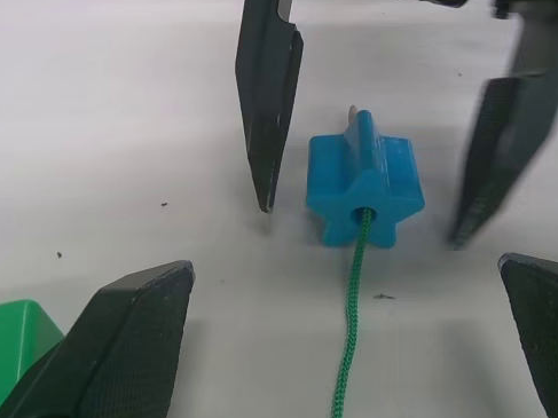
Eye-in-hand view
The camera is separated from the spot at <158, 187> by 6.3 inches.
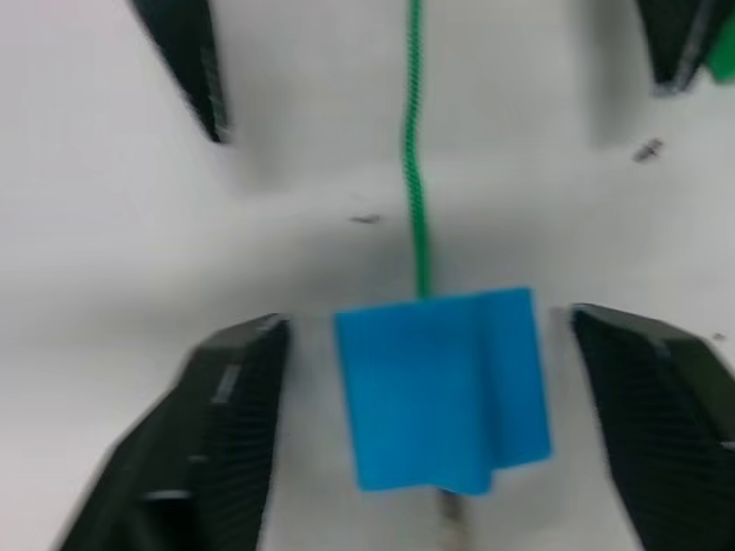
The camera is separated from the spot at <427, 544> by 3.9 inches.
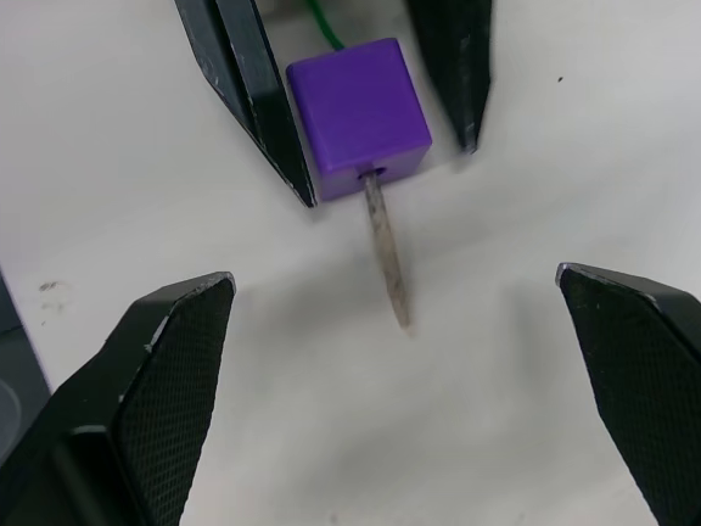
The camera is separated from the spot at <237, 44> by 4.3 inches.
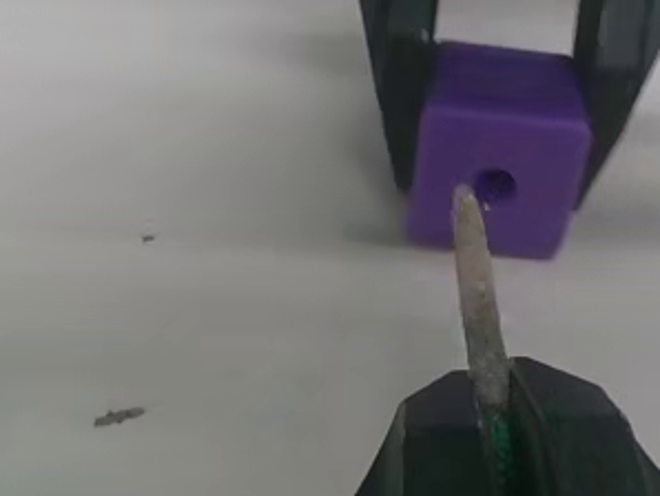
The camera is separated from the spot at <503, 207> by 6.2 inches.
